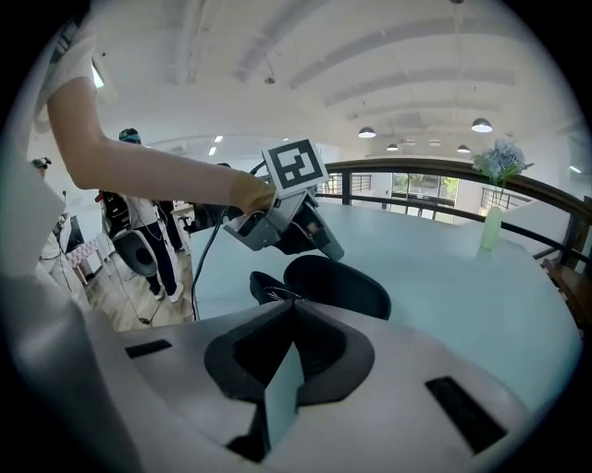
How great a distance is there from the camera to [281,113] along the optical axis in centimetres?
296.4

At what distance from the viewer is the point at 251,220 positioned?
0.564ft

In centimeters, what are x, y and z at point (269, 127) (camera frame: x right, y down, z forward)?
(-67.6, -262.4, 299.3)

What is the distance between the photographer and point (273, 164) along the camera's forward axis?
0.142 meters

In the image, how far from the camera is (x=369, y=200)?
0.810 meters

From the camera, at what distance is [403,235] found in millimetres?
355

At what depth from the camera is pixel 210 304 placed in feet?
0.612

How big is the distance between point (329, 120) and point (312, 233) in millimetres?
5329

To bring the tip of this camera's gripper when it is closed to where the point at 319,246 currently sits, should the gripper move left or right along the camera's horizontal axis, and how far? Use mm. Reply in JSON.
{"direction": "right", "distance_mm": 39}

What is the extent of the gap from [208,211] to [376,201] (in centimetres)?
151.8

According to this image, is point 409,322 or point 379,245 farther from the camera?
point 379,245

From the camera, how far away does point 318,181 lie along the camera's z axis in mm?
148

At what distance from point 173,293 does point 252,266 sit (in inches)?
60.01

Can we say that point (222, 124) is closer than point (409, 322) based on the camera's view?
No

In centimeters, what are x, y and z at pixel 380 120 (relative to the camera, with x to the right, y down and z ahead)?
(305.7, -406.4, 378.8)

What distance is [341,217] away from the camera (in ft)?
1.874

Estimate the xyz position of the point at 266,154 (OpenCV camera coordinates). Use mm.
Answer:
(-33, -85, 140)

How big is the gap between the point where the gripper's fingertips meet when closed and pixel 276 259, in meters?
0.209

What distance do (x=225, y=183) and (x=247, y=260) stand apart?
0.614 feet

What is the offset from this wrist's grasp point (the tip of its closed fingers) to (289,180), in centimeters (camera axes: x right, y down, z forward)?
(0.0, -10.9, 3.8)

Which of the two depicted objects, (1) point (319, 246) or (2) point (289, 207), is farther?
(1) point (319, 246)

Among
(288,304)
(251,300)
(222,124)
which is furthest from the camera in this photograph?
(222,124)

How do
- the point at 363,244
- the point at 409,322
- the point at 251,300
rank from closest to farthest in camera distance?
the point at 409,322 < the point at 251,300 < the point at 363,244

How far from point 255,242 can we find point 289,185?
8.5 centimetres

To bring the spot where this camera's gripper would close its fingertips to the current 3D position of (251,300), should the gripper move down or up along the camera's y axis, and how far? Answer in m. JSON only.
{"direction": "down", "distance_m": 0.053}

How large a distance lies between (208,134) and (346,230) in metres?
3.405

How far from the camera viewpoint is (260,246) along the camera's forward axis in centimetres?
18.0
